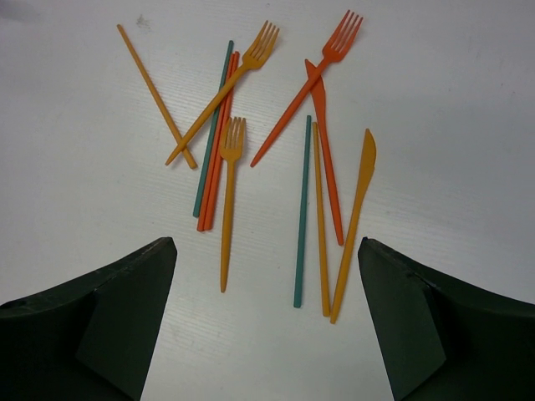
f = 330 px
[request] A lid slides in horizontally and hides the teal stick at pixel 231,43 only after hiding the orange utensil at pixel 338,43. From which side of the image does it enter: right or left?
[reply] right
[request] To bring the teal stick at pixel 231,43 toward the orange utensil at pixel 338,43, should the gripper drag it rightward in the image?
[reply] yes
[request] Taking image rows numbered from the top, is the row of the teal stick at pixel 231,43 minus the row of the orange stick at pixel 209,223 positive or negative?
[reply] negative
